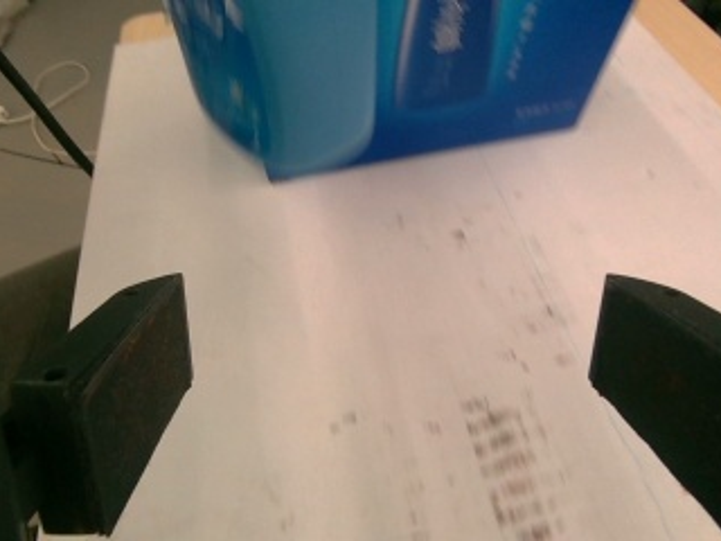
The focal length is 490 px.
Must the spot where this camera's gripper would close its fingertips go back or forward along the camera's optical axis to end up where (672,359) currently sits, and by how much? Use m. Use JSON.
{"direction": "back", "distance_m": 0.034}

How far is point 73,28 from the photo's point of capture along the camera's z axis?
1.963 m

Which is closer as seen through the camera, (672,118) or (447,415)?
(447,415)

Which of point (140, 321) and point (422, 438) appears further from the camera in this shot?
point (422, 438)

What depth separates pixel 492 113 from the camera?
0.359m

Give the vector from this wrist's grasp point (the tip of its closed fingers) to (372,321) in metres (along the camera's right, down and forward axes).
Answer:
(0.002, 0.025, 0.189)

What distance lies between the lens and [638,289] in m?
0.090

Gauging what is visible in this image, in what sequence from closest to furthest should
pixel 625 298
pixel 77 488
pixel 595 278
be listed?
pixel 77 488 < pixel 625 298 < pixel 595 278

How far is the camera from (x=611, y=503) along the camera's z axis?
0.244 m

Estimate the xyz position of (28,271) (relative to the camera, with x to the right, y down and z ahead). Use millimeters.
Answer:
(-291, 1, 416)

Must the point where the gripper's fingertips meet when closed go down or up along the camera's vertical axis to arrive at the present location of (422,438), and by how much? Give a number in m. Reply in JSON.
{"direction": "down", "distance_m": 0.083}

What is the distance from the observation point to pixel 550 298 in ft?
1.015

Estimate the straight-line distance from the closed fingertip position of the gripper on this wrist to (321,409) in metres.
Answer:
0.175

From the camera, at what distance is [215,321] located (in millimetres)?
303

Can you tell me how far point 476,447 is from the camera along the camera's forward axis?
0.259 meters

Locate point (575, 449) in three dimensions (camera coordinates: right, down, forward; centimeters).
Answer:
(11.2, 9.3, 25.8)

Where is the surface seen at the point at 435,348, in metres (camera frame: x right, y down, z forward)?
(0.044, 0.046, 0.291)

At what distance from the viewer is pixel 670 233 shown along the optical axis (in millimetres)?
336

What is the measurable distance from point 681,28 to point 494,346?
0.425 meters

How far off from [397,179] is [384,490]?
21.7cm

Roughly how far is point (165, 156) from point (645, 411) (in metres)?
0.385

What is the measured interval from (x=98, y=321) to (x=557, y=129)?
38.9 cm

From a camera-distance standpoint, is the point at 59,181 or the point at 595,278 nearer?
the point at 595,278

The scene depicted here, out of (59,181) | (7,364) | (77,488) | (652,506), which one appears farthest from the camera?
(59,181)

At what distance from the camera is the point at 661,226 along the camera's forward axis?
339mm

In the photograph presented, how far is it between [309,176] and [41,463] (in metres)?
0.325
